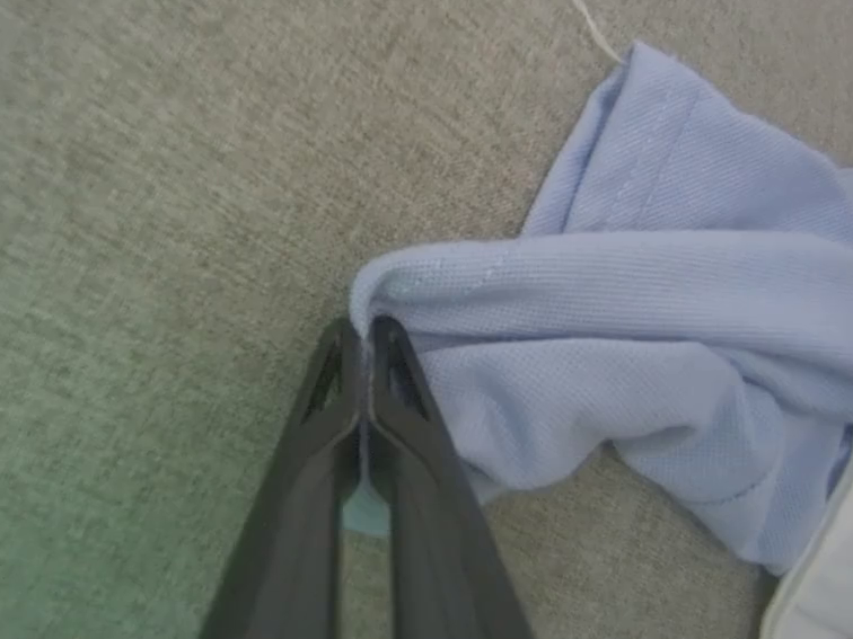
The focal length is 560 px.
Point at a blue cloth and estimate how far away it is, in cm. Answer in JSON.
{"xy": [741, 298], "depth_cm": 11.2}
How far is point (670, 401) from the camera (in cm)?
10.4
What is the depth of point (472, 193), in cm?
11.2
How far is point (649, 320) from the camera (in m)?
0.107
